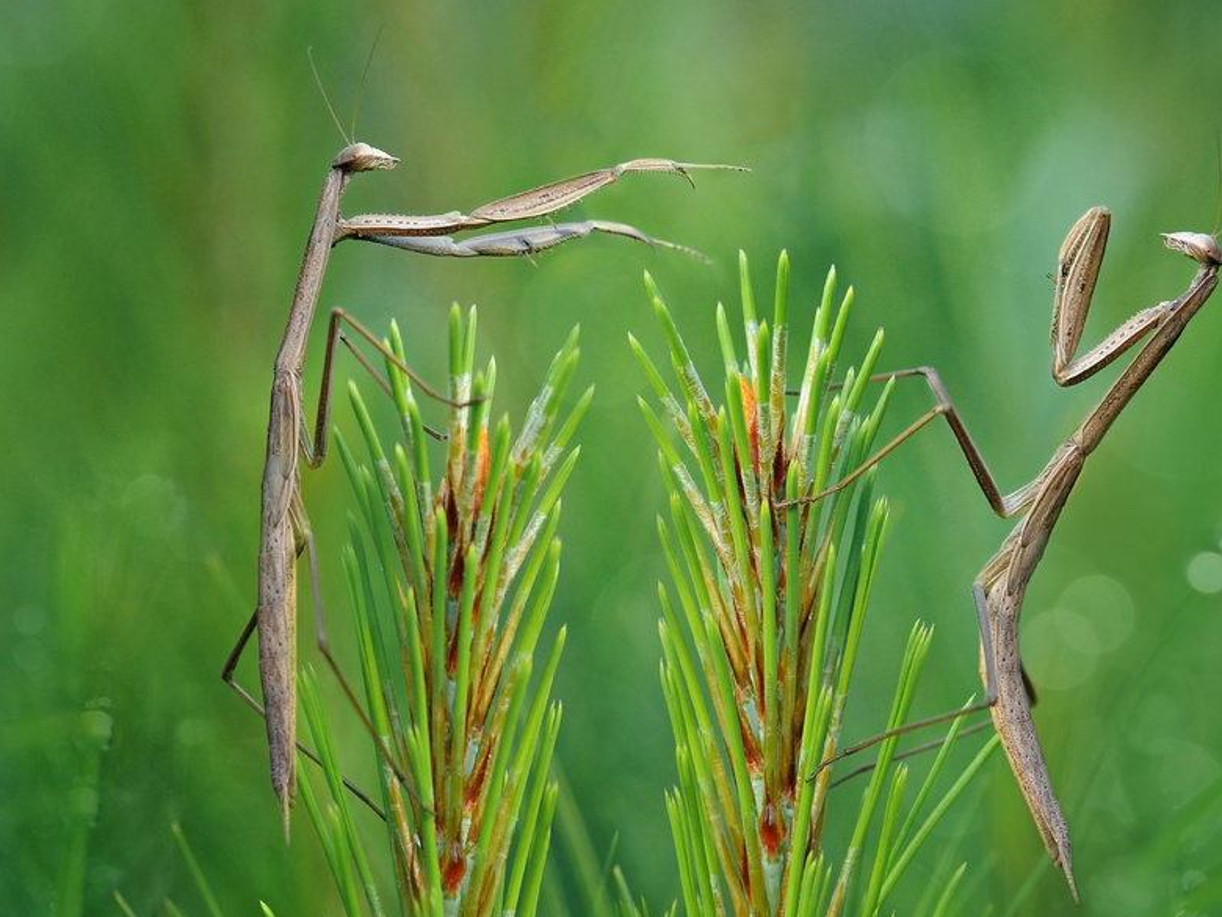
Input: Guess the length of the brown praying mantis at (1050,489).
Output: 8.0 centimetres end to end.
